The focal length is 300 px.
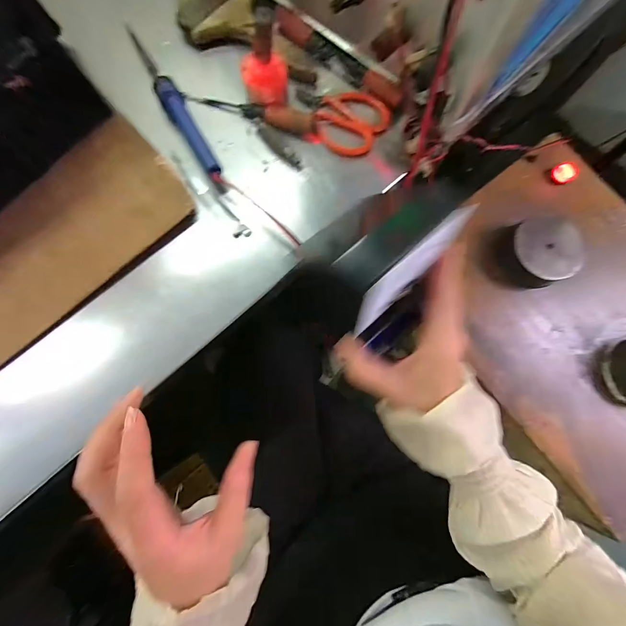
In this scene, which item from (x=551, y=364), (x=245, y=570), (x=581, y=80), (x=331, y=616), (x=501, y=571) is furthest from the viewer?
(x=581, y=80)

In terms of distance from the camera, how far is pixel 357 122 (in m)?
0.334

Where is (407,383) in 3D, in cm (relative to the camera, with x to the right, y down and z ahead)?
(7.9, 5.9, 25.2)

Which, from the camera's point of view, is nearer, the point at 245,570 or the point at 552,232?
the point at 245,570

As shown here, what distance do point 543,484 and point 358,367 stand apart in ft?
0.715

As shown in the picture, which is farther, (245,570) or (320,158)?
(320,158)

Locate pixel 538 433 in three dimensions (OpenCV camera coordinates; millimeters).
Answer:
(293, 156, 392)

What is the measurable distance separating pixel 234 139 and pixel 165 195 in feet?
0.319

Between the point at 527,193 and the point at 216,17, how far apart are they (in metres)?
0.479

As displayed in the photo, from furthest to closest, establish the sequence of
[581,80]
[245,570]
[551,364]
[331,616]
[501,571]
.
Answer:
[581,80], [551,364], [331,616], [501,571], [245,570]

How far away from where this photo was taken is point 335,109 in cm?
34.0

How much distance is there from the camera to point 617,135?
1015mm

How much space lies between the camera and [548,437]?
0.393 meters

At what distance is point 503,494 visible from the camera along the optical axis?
0.270 m

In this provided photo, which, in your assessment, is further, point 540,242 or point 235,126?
point 540,242

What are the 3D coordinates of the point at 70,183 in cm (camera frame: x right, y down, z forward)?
(-24.3, -12.9, 30.3)

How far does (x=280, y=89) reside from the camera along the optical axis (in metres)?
0.318

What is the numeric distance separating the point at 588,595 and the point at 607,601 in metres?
0.011

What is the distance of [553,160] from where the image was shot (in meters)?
0.455

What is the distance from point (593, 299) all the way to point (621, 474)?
0.231 meters

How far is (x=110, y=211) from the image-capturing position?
0.300 metres

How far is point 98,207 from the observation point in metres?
0.299

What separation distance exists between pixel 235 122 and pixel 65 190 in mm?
185
